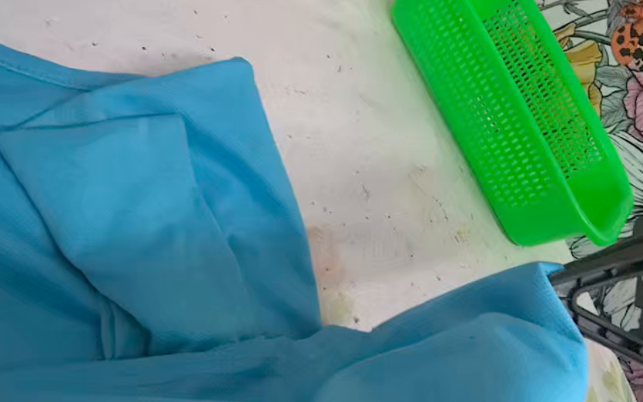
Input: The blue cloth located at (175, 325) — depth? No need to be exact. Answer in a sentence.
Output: The range from the camera to the blue cloth located at (175, 325) is 0.26 meters.
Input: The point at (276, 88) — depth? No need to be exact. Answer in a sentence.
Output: The range from the camera to the point at (276, 88) is 0.41 meters.
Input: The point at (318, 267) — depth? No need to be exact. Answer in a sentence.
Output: The range from the camera to the point at (318, 267) is 0.36 meters.
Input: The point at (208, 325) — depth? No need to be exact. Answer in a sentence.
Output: The range from the camera to the point at (208, 325) is 0.27 meters.
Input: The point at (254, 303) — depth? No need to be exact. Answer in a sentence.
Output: The range from the camera to the point at (254, 303) is 0.30 meters.
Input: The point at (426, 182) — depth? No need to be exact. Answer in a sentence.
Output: The range from the camera to the point at (426, 182) is 0.49 meters.
